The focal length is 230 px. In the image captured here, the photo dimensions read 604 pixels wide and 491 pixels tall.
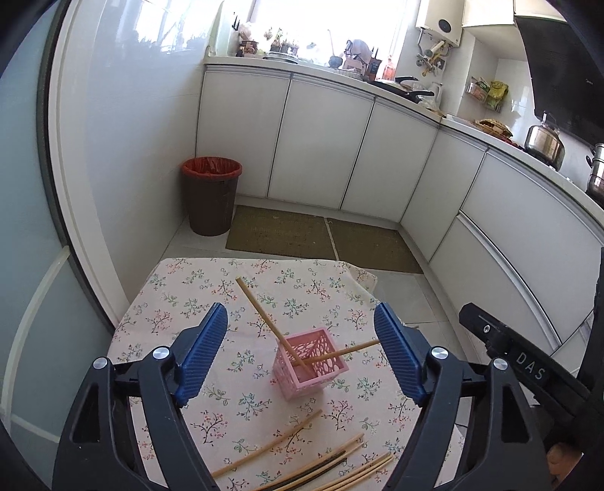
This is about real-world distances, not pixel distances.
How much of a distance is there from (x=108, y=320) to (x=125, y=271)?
0.933 ft

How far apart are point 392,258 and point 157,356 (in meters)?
1.223

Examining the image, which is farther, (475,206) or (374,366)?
(475,206)

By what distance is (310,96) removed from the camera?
2.910 ft

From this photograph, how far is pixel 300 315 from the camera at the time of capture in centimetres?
45.4

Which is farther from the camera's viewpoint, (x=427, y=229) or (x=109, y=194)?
(x=427, y=229)

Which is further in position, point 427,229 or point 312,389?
point 427,229

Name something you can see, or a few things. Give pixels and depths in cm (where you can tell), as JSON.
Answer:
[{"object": "bin", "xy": [211, 196], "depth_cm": 87.0}, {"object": "basket", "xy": [292, 383]}]

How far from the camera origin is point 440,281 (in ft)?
3.106

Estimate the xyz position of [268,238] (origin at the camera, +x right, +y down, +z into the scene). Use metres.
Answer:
(-0.154, -0.039, 1.073)

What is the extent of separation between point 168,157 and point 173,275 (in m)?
0.524

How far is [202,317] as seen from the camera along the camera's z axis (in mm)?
396

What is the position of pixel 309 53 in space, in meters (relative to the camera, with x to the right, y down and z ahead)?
(0.048, -1.320, 1.180)

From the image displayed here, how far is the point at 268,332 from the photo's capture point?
0.408 m

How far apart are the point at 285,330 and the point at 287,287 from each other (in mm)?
106

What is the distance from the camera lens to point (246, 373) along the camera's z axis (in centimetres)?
33.4

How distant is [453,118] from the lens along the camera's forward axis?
103.4 cm

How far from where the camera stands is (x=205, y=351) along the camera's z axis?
0.296 ft
